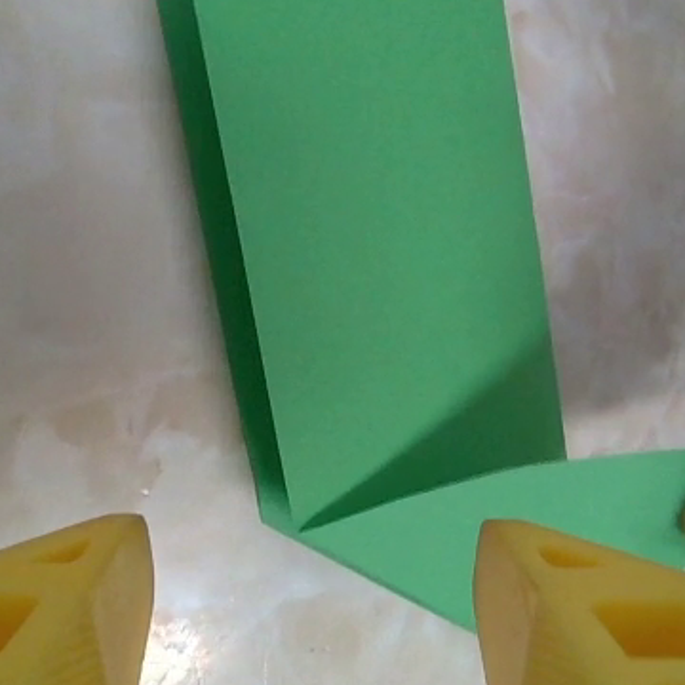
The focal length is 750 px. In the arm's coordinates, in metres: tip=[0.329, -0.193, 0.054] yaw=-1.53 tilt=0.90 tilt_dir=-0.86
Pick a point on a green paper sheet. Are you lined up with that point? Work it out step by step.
Green paper sheet: at (347, 96)
Where the gripper would land if it went straight down: (143, 500)
Gap right in the image ~ 0.036 m
Gap up in the image ~ 0.072 m
Image right, in the arm's axes = (cos(yaw), sin(yaw)) = (cos(-1.53), sin(-1.53)) = (0.041, -0.999)
Image up, in the arm's axes = (-sin(yaw), cos(yaw)) = (0.999, 0.041)
Move = gap right * image right + gap up * image up = 0.036 * (0.041, -0.999) + 0.072 * (0.999, 0.041) = (0.073, -0.033) m
Target = tip + move = (0.329, -0.193) + (0.073, -0.033) = (0.402, -0.226) m
Length of the move = sqrt(0.073**2 + (-0.033)**2) = 0.080 m
Lined up (within 0.02 m)? 0.080 >= 0.02, so no
